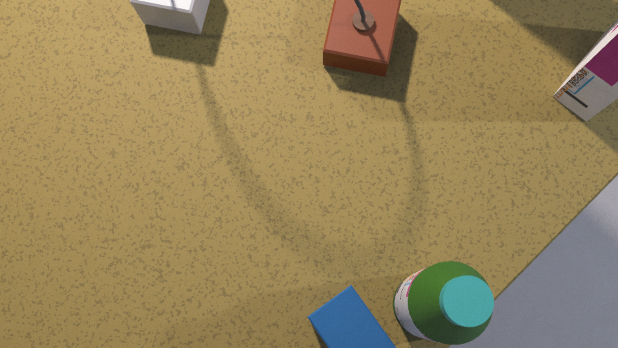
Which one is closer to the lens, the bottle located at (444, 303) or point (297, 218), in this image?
the bottle located at (444, 303)
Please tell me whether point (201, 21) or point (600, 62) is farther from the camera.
point (201, 21)
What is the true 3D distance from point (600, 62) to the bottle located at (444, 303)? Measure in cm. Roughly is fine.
24 cm
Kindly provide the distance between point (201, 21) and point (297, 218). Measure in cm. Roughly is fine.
20 cm
